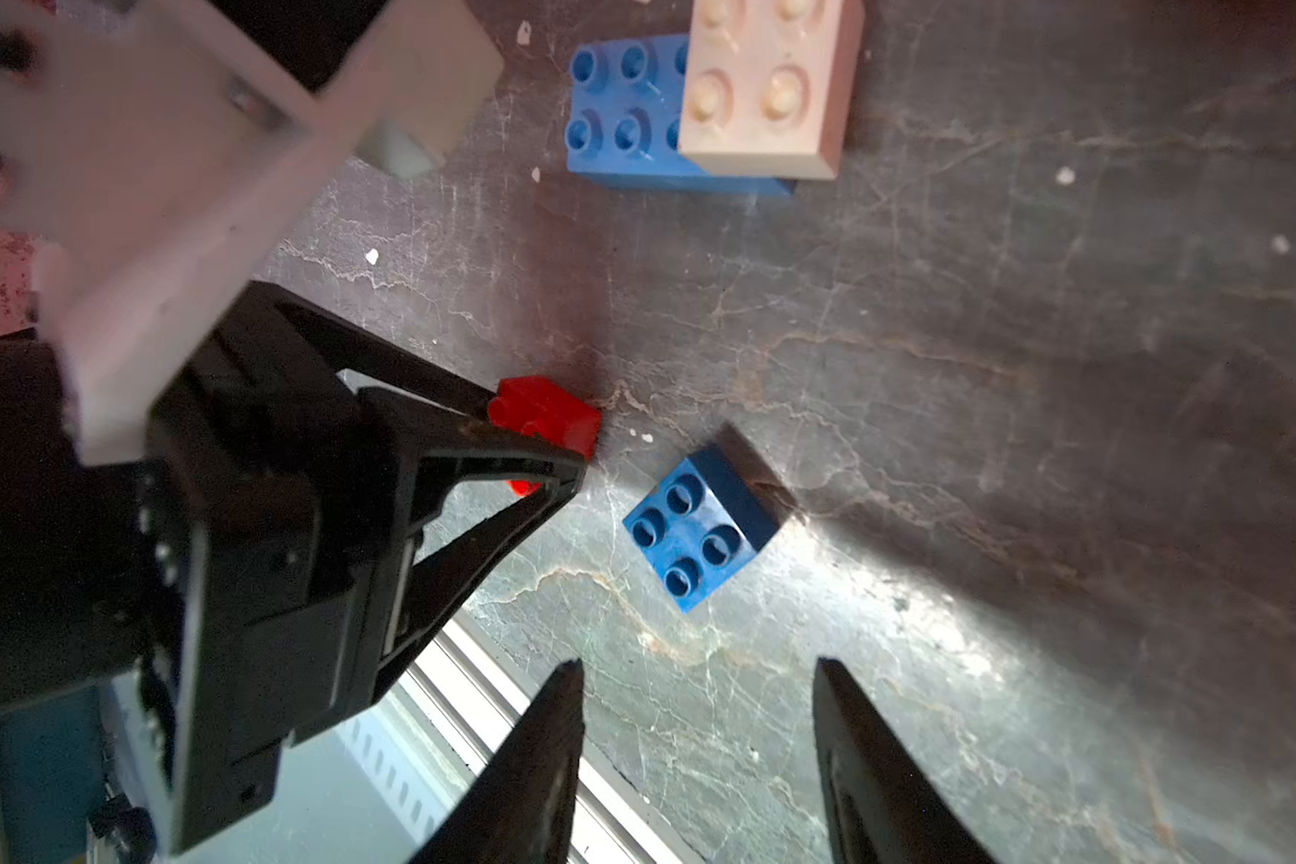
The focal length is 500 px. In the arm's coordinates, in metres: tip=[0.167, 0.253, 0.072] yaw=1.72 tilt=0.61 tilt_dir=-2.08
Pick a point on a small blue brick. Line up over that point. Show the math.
Small blue brick: at (702, 526)
Going straight down, the gripper lands at: (794, 573)
Gap right in the image ≈ -0.020 m
Gap up in the image ≈ 0.015 m
Image right, in the arm's axes = (cos(yaw), sin(yaw)) = (cos(1.72), sin(1.72)) = (-0.149, 0.989)
Image up, in the arm's axes = (-sin(yaw), cos(yaw)) = (-0.989, -0.149)
Move = gap right * image right + gap up * image up = -0.020 * (-0.149, 0.989) + 0.015 * (-0.989, -0.149) = (-0.012, -0.022) m
Target = tip + move = (0.167, 0.253) + (-0.012, -0.022) = (0.155, 0.231) m
Distance to move = sqrt((-0.012)^2 + (-0.022)^2) = 0.025 m
Lined up already (within 0.02 m)? 0.025 >= 0.02, so no
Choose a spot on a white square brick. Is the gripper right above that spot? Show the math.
White square brick: at (776, 29)
Going straight down, the gripper lands at: (794, 573)
Gap right in the image ≈ 0.008 m (measured in the arm's xy plane; from this camera angle, the point appears left of the landing spot)
Gap up in the image ≈ 0.118 m
Image right, in the arm's axes = (cos(yaw), sin(yaw)) = (cos(1.72), sin(1.72)) = (-0.149, 0.989)
Image up, in the arm's axes = (-sin(yaw), cos(yaw)) = (-0.989, -0.149)
Move = gap right * image right + gap up * image up = 0.008 * (-0.149, 0.989) + 0.118 * (-0.989, -0.149) = (-0.118, -0.010) m
Target = tip + move = (0.167, 0.253) + (-0.118, -0.010) = (0.049, 0.243) m
Distance to move = sqrt((-0.118)^2 + (-0.010)^2) = 0.118 m
Lined up (within 0.02 m)? 0.118 >= 0.02, so no
